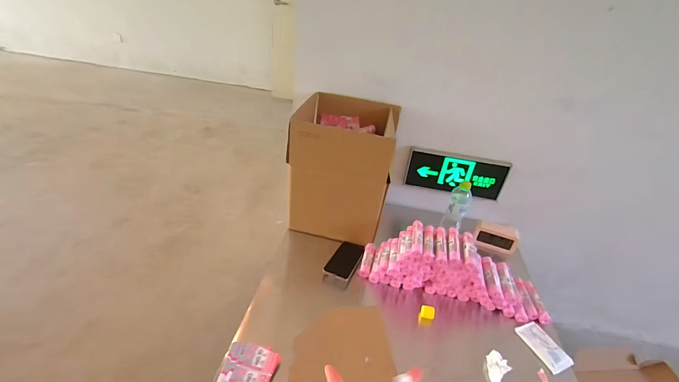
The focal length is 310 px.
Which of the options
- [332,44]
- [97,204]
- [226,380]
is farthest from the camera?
[97,204]

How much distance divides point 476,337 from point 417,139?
0.644 meters

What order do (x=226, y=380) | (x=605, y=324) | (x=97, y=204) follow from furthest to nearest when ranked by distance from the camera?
1. (x=97, y=204)
2. (x=605, y=324)
3. (x=226, y=380)

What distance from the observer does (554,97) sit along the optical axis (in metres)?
1.045

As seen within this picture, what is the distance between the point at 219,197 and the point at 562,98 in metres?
1.805

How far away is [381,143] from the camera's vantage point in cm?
84.5

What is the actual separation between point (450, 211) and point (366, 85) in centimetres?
50.7

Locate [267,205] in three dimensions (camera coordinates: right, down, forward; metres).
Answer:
(-0.419, 0.082, 1.816)

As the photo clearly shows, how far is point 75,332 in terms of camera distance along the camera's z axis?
1219mm

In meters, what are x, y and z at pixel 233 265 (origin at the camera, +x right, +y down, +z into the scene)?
(-0.515, 0.360, 1.515)

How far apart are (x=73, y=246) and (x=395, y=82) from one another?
182.4 centimetres

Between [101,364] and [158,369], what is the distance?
30.1cm

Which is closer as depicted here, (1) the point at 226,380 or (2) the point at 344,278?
(1) the point at 226,380

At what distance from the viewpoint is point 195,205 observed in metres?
1.958

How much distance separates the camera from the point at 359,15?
0.958 meters

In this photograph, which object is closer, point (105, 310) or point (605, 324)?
point (105, 310)

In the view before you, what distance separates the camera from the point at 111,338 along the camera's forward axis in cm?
125.8

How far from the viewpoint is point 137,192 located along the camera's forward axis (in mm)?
2077

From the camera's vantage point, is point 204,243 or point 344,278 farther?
point 204,243

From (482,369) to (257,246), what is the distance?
113.9cm

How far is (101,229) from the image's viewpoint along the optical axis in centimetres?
176.9

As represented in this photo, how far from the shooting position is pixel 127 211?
1.932 meters

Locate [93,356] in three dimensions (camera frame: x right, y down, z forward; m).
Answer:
(-0.940, 0.633, 1.195)
